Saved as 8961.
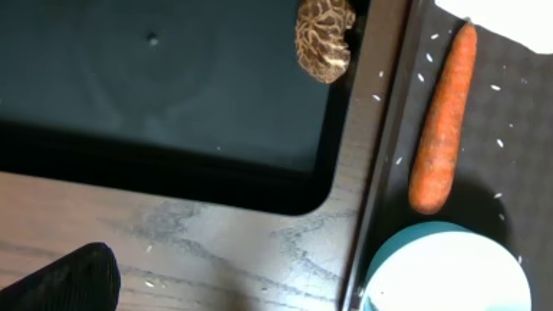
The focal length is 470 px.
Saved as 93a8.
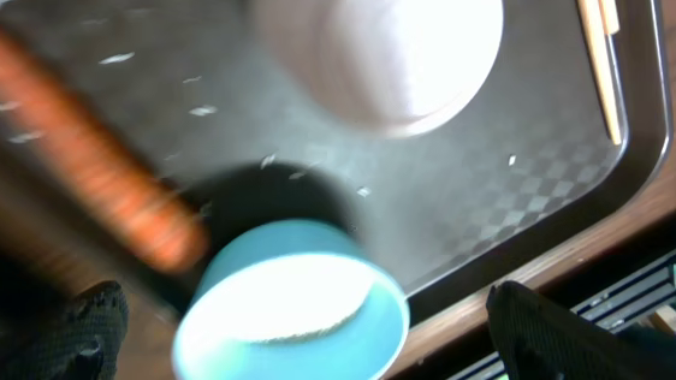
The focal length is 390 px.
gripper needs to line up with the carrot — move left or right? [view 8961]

right

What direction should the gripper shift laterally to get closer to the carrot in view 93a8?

left

